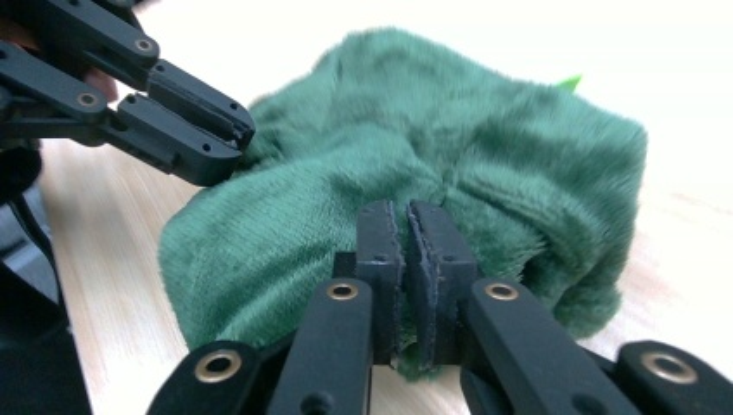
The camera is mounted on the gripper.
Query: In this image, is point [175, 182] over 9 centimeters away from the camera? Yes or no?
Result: yes
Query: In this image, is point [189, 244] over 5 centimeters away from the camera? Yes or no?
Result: yes
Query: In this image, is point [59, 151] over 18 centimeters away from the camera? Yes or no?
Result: yes
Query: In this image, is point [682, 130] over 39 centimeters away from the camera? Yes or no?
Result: no
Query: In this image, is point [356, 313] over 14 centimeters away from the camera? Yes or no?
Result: no
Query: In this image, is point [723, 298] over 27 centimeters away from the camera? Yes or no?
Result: no
